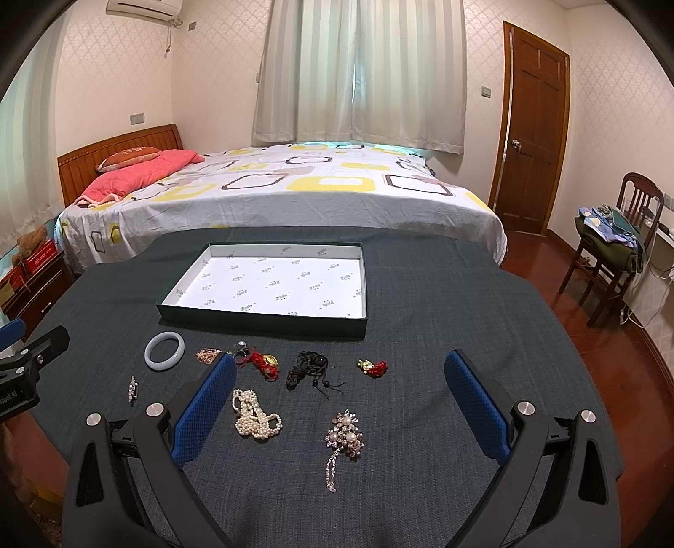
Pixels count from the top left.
### What distance separates the small red-and-gold charm at pixel column 373, row 367 from the camera (millimetres)?
In this image, the depth of the small red-and-gold charm at pixel column 373, row 367 is roughly 294 mm.

### How far into the scene is the gold charm at pixel column 263, row 365, counting from the camera (millimetres)?
The gold charm at pixel column 263, row 365 has a depth from the camera of 288 mm.

### What's the range from the camera to the pearl-and-crystal brooch at pixel column 346, row 436 (millimetres)?
The distance between the lens and the pearl-and-crystal brooch at pixel column 346, row 436 is 213 mm.

### From this vantage point, how far off is the point at column 360, row 294 (millimetres)?
From the viewpoint of this photo, the point at column 360, row 294 is 416 mm away.

### I need the depth offset of the point at column 497, row 156 relative to the point at column 452, row 270, please. In millimetres, please.
The point at column 497, row 156 sits deeper in the scene than the point at column 452, row 270, by 1242 mm.

### Please estimate how far the gold charm at pixel column 263, row 365 lies from the point at column 331, row 400. In millimetres, please.
The vector from the gold charm at pixel column 263, row 365 to the point at column 331, row 400 has a length of 91 mm.

